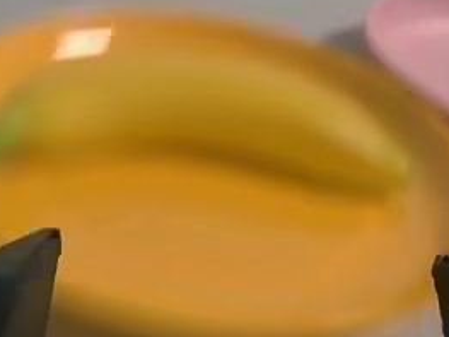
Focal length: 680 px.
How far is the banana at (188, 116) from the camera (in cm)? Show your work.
True span ≈ 15.0 cm
Opposite edges: (2, 103), (388, 131)
Apparent span = √((388 − 2)² + (131 − 103)²) = 387 px
Depth = focal length × true span ÷ apparent span = 680 × 15.0 ÷ 387 = 26.4 cm
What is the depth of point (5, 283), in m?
0.100
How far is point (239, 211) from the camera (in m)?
0.239
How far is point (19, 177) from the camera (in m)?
0.233
